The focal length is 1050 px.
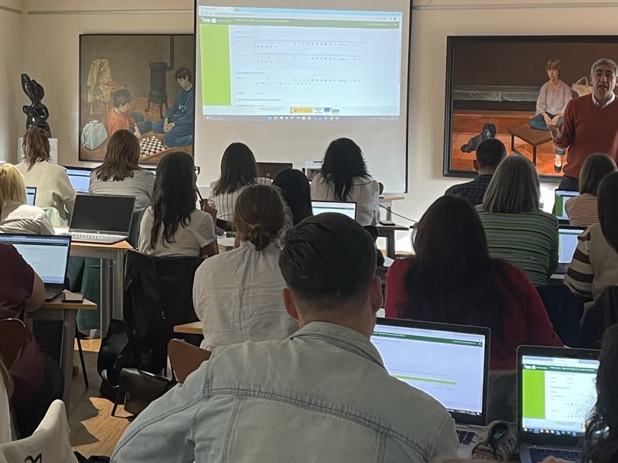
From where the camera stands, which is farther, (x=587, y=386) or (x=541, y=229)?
(x=541, y=229)

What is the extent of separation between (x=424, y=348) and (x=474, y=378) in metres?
0.15

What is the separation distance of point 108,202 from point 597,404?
4.93m

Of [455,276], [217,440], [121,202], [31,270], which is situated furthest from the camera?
[121,202]

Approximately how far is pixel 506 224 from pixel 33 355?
2148mm

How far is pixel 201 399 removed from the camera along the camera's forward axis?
5.69 ft

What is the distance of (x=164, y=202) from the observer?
535cm

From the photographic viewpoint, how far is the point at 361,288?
6.30 feet

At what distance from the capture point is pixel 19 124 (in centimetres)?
1129

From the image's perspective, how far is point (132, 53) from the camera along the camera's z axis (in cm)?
1105

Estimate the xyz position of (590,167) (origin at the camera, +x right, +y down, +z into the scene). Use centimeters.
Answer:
(155, -35, 593)

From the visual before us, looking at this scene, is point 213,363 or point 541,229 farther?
point 541,229

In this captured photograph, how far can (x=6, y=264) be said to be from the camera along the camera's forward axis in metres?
4.12

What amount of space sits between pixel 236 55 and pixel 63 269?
5.88 meters

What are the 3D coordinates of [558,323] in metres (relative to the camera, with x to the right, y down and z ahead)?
(1.16, 0.43, 5.02)

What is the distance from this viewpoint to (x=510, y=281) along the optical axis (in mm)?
3183

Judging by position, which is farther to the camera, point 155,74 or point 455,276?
point 155,74

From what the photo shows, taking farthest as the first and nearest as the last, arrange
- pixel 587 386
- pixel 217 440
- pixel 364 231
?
pixel 587 386 > pixel 364 231 > pixel 217 440

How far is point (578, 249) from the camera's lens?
15.1 ft

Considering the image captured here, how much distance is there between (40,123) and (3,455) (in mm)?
9082

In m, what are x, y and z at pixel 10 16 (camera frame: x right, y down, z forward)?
(-3.17, -2.29, 10.98)

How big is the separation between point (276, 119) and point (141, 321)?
5893 mm

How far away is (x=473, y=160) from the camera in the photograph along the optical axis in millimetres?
10598
